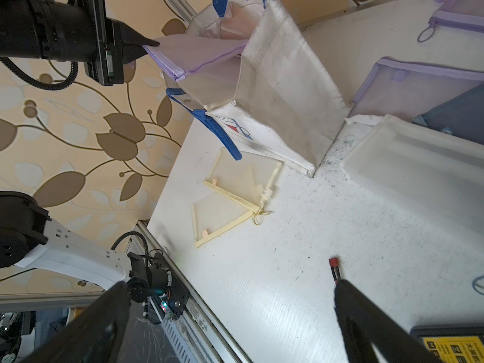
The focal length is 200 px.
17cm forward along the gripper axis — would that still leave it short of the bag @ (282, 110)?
yes
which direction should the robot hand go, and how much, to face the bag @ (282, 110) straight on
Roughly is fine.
right: 8cm, up: 4cm
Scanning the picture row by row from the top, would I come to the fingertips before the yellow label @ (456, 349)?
yes
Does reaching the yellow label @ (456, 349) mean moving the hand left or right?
right
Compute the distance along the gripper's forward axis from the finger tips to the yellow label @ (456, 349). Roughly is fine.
5cm
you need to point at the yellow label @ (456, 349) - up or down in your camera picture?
down
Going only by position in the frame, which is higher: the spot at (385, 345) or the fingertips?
the fingertips
